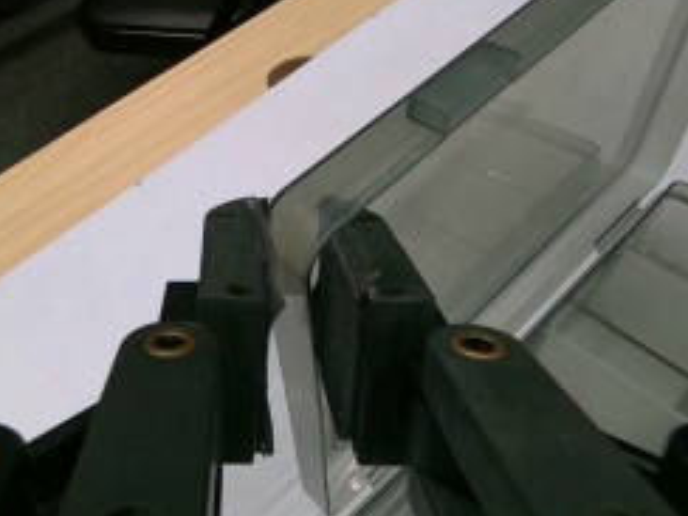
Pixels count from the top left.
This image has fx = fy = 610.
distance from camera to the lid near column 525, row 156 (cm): 18.5
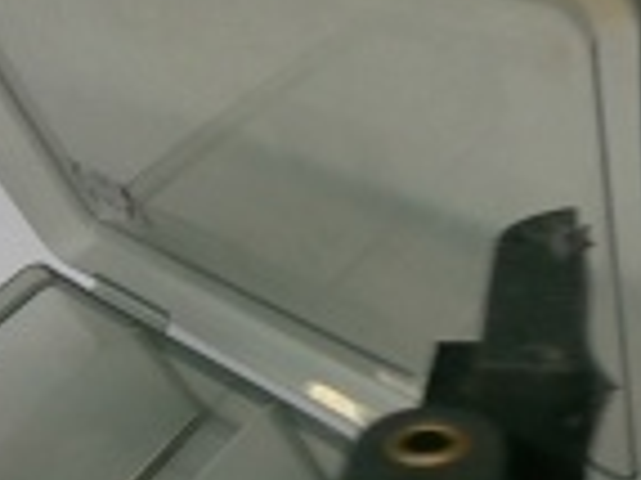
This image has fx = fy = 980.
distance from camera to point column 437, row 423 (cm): 7.3
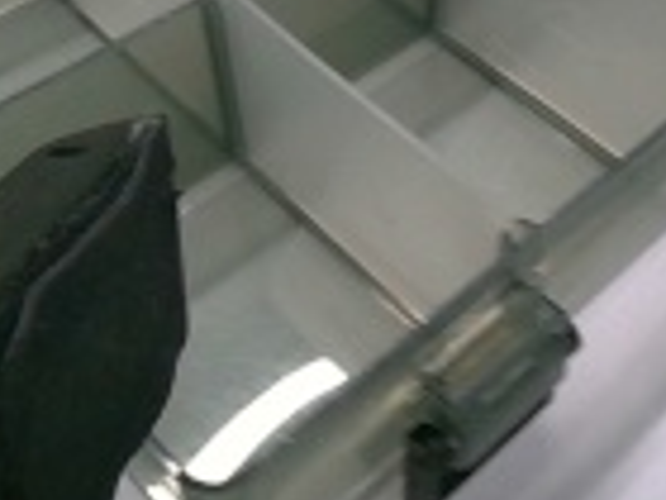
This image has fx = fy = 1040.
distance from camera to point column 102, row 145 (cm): 9.6
